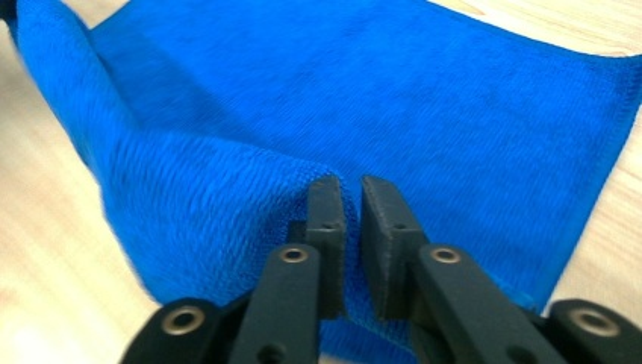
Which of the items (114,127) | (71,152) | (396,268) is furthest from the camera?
(71,152)

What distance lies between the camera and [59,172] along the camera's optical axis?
0.172 m

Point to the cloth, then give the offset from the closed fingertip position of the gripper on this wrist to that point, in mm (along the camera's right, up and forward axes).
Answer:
(394, 99), offset (30, 49, 59)

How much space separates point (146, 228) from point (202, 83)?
109 millimetres

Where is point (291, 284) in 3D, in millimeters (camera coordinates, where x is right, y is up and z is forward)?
(-5, -19, 60)

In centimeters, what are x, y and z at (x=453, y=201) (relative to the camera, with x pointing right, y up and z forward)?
(5.8, -0.8, 14.3)

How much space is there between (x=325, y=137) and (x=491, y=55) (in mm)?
104

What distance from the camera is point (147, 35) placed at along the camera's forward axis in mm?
214

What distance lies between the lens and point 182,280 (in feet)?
0.337

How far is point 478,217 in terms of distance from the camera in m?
0.139

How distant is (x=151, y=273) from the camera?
10.8cm

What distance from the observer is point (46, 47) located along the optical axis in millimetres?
164

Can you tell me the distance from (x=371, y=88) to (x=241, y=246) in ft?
0.376

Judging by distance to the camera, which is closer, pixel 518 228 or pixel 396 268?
pixel 396 268

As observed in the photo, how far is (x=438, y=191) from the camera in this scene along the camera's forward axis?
14.6cm

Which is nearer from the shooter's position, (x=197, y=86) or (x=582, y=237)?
(x=582, y=237)

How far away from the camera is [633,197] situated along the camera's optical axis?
0.456ft

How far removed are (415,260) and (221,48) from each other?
18.2 cm
